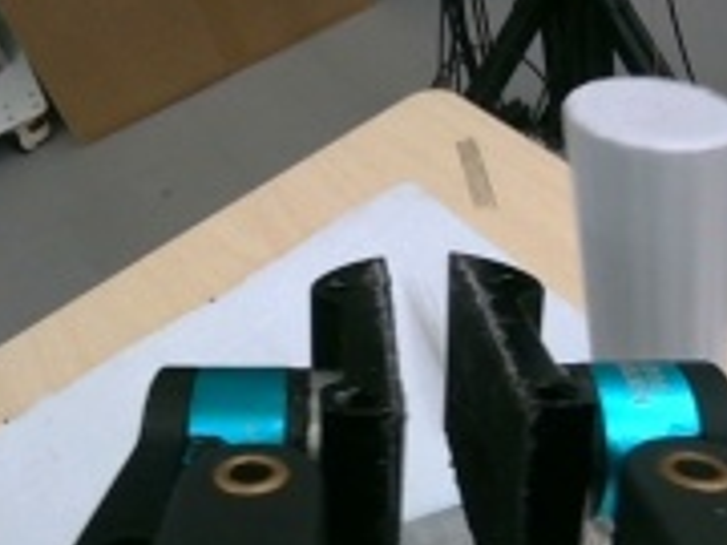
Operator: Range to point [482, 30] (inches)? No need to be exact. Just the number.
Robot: 50
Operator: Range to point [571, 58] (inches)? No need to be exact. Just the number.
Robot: 55
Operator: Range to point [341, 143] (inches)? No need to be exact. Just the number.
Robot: 23
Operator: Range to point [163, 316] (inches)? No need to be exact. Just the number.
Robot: 20
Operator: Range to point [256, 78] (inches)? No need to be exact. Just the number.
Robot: 77
